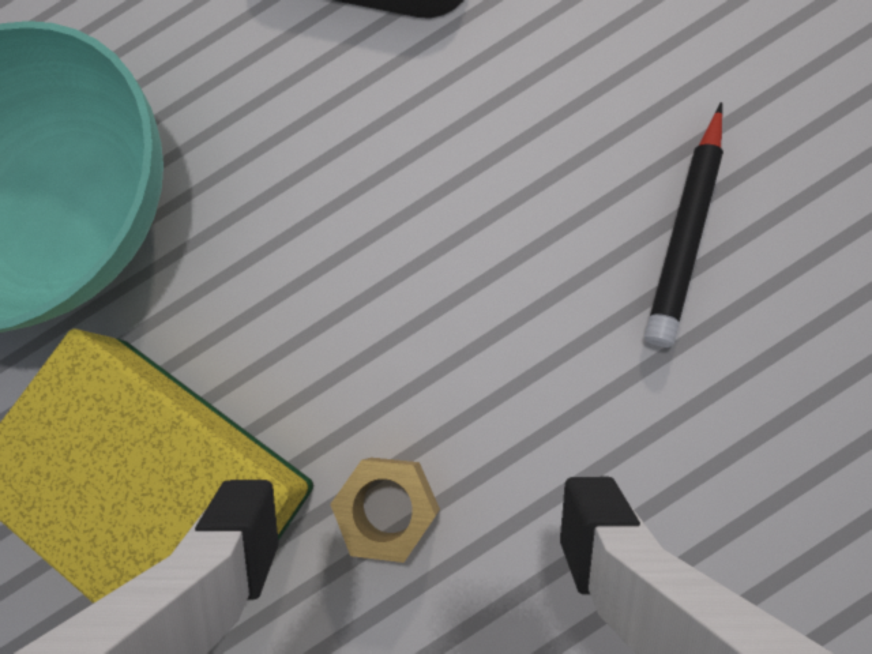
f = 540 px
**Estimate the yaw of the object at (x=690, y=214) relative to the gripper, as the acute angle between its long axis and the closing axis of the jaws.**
72 deg.

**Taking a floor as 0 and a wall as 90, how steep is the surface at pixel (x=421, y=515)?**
0 deg.

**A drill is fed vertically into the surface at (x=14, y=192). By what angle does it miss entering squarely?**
0 deg.

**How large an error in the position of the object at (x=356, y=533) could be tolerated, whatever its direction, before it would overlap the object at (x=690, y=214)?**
10 centimeters.

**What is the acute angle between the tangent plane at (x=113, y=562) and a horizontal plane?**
0 deg.

